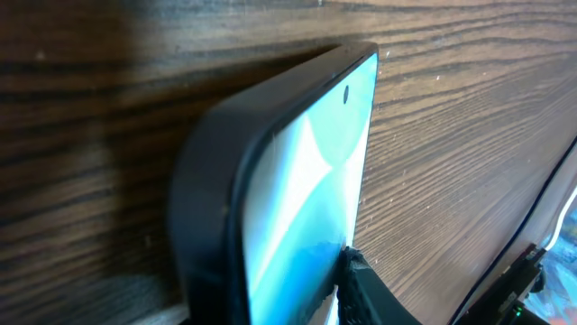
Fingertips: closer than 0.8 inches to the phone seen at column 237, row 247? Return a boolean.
false
